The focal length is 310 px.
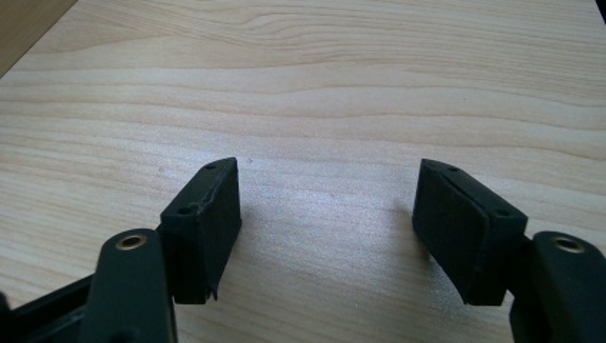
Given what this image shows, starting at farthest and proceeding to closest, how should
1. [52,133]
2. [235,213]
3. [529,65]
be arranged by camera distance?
[529,65]
[52,133]
[235,213]

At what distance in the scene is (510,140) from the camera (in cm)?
12.4

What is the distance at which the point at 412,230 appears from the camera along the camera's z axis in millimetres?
106

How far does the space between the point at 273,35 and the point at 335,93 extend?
4.8 centimetres

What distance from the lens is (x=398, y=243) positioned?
0.103 m

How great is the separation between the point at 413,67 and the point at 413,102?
0.069ft

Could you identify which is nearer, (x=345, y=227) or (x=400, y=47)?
(x=345, y=227)

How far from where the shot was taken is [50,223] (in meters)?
0.105

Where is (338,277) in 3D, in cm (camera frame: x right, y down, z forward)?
(1.2, 3.3, 9.8)

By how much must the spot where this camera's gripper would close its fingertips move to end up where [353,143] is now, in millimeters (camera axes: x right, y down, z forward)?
(12, -20, 10)

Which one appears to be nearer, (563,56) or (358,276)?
(358,276)

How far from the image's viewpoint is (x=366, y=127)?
12.6cm

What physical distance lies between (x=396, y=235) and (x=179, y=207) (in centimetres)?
7.1

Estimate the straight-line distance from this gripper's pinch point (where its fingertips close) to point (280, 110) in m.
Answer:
0.042

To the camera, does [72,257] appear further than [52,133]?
No

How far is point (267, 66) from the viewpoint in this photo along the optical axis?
0.467 feet

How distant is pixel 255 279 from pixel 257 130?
0.058m

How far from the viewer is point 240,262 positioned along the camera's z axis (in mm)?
100

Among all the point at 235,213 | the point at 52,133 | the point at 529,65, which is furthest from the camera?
the point at 529,65

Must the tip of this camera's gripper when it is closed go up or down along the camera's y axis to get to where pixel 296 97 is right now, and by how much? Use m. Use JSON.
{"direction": "up", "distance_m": 0.040}

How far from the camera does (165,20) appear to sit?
0.158 m

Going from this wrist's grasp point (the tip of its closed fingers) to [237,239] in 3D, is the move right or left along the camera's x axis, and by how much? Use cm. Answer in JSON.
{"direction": "left", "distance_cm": 3.0}

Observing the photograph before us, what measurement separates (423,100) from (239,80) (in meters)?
0.081

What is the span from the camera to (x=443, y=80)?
0.458 feet

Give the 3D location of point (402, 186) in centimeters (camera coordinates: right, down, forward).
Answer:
(3.7, 0.5, 11.4)

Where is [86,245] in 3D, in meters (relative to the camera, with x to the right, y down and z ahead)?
(-0.071, 0.024, 0.102)

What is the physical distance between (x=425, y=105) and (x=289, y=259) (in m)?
0.087
